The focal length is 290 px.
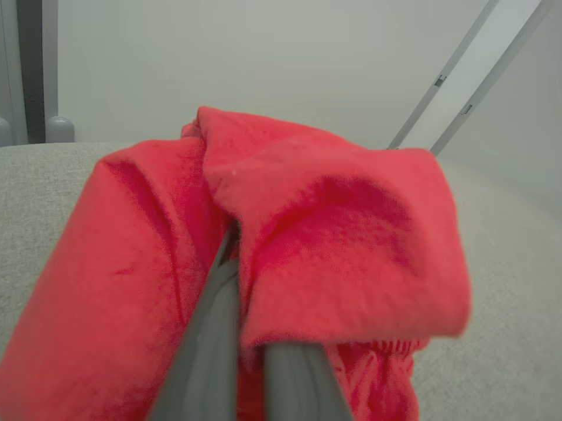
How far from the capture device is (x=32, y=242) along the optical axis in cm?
13.5

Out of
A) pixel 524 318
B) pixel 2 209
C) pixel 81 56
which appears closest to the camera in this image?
pixel 2 209

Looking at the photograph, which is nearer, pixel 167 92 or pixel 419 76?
pixel 167 92

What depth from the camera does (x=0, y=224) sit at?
0.137 meters

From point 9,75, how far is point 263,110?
18.07 inches

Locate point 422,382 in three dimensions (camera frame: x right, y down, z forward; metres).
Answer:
(0.074, 0.091, 0.156)

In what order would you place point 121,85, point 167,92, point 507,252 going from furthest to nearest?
point 167,92
point 121,85
point 507,252

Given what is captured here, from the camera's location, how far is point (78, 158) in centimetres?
20.4

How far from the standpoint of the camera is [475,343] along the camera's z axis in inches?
7.65

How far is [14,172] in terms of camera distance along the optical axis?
17.1cm

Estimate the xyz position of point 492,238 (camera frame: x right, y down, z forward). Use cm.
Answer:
(24.8, 3.3, 35.5)

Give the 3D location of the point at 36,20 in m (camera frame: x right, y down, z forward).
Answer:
(-0.312, -0.246, 0.323)

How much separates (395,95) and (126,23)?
81.7cm

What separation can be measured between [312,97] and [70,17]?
0.526 m

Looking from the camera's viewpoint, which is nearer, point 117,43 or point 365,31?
point 117,43

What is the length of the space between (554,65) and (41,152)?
43.16 inches

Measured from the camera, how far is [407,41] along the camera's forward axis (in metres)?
0.797

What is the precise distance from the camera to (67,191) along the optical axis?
0.169 meters

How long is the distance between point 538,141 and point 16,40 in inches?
44.86

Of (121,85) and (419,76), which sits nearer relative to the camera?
(121,85)

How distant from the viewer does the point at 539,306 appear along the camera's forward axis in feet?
0.864

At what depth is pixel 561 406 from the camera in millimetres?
182

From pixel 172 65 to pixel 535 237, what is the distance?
0.616 m
